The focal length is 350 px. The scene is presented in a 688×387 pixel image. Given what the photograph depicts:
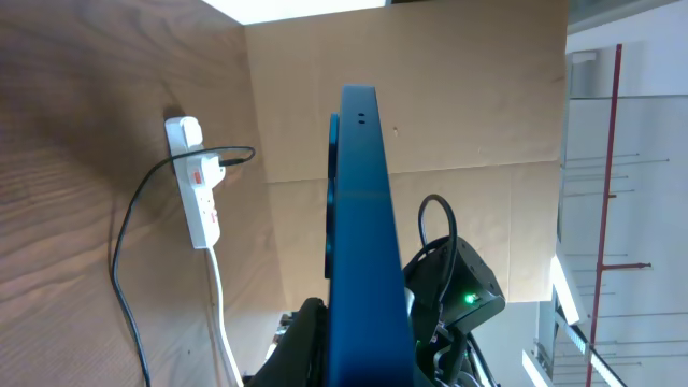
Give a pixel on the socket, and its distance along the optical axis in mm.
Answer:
(200, 188), 507 mm

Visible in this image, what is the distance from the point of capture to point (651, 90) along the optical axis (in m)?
2.530

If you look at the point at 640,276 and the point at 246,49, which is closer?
the point at 246,49

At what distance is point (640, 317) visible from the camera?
3038mm

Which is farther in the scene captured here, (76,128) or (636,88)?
(636,88)

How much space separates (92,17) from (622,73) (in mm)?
3286

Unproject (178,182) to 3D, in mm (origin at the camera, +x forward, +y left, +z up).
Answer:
(516, 249, 17)

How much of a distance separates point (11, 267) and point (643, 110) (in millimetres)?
3526

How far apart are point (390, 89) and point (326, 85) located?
0.162m

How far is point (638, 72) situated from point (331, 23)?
279.6 centimetres

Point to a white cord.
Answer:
(220, 306)

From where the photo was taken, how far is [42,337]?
0.294m

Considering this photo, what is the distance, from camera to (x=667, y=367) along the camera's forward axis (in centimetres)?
312.2

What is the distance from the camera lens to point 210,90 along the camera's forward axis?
0.658m

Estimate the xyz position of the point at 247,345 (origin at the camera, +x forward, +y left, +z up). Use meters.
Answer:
(0.738, 0.210, -0.322)

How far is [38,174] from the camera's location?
0.301 metres

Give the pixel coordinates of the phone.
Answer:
[366, 237]

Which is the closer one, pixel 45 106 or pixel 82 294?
pixel 45 106

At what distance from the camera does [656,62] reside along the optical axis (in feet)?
8.115

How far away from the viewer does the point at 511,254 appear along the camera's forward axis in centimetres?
94.7
